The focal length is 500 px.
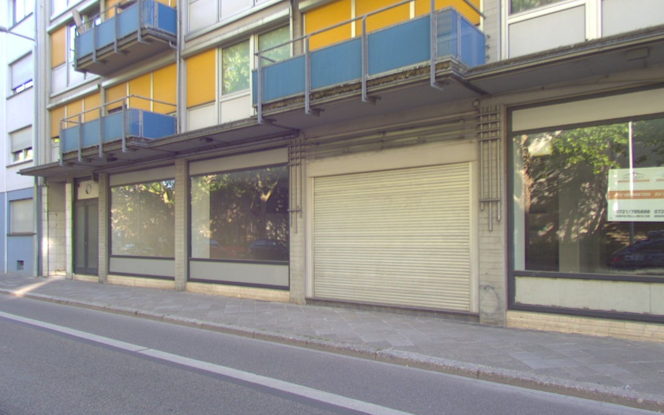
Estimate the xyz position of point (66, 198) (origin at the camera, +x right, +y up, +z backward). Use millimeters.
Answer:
(-9104, 306, -16540)

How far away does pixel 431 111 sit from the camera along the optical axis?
350 inches

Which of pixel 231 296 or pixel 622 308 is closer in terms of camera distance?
pixel 622 308

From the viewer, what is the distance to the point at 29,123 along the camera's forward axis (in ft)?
61.0

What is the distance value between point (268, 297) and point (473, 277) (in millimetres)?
4565

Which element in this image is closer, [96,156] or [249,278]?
[249,278]

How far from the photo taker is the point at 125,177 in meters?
14.7

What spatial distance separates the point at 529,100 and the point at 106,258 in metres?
12.6

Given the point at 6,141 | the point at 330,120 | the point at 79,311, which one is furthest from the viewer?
the point at 6,141

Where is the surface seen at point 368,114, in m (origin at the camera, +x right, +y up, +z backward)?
(0.66, 1.65, -9.52)

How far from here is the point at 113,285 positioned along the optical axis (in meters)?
14.8

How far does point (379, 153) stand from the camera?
31.3 ft

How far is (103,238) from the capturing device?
15.1 metres

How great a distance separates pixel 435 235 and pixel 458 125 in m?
1.81

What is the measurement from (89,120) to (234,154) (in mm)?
7139

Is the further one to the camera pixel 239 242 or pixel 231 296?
pixel 239 242

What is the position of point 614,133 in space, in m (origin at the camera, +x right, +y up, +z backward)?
(4.30, 1.09, -8.28)

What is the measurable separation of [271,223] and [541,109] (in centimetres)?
1464

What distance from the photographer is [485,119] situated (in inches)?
328

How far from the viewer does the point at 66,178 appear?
16.7 meters

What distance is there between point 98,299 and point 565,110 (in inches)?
419

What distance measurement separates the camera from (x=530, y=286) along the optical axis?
7.94 m

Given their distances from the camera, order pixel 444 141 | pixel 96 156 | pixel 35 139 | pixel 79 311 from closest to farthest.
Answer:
1. pixel 444 141
2. pixel 79 311
3. pixel 96 156
4. pixel 35 139
